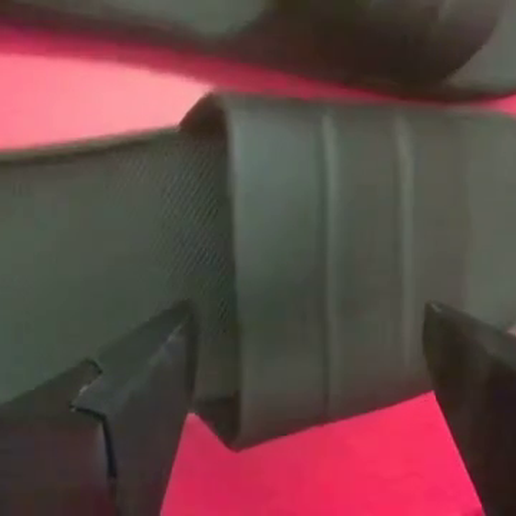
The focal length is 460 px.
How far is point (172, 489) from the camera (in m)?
0.18
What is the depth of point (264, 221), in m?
0.11
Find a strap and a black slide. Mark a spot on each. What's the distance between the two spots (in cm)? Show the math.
Strap: pixel (331, 281), depth ≈ 12.1 cm
Black slide: pixel (297, 214), depth ≈ 11.3 cm
Gap across the image ≈ 1.9 cm
Depth gap = 12.1 - 11.3 = 0.8 cm
Total distance = √(gap across the image² + depth gap²) = √(1.9² + 0.8²) = 2.1 cm
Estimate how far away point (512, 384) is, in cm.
7.1
